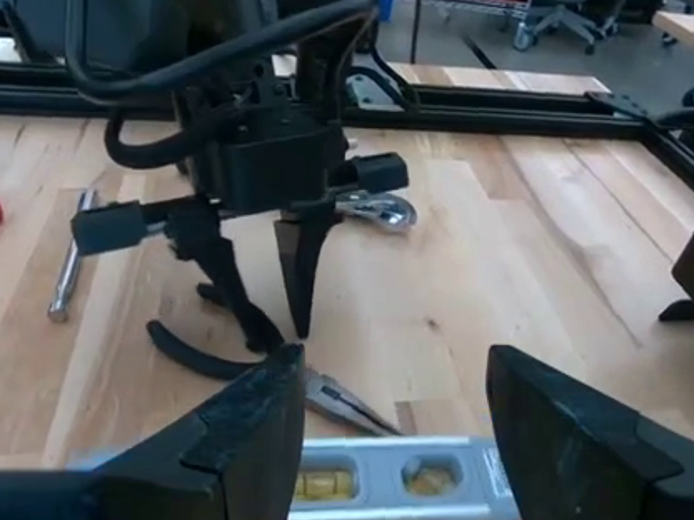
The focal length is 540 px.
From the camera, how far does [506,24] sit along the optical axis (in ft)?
11.88

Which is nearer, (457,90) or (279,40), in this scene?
(279,40)

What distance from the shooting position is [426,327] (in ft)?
1.14

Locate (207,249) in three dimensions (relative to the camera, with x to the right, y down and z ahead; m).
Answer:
(-0.073, -0.006, 0.284)

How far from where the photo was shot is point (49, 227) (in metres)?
0.38

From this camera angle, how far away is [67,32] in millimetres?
204

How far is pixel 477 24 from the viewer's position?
3616 mm

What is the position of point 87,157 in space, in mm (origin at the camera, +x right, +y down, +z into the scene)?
(-219, -86, 455)

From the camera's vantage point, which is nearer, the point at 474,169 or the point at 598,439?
the point at 598,439

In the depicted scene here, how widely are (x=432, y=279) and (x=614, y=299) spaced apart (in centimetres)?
13.5

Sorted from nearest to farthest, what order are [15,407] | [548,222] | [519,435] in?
[519,435] → [15,407] → [548,222]

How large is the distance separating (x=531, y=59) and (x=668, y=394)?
3309 millimetres

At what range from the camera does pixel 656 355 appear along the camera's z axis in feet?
1.15

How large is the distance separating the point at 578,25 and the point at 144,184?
12.471 ft

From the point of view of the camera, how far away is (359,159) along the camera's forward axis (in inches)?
12.59

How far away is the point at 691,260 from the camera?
0.32 metres

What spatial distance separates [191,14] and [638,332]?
0.34 meters

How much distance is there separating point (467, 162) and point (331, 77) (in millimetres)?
299

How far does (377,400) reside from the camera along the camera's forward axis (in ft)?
0.98

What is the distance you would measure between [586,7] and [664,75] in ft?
2.43

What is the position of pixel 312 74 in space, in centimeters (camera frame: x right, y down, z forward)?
(-1.6, -8.6, 25.0)

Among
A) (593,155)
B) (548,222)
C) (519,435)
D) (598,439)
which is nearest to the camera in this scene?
(598,439)

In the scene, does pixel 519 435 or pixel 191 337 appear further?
pixel 191 337
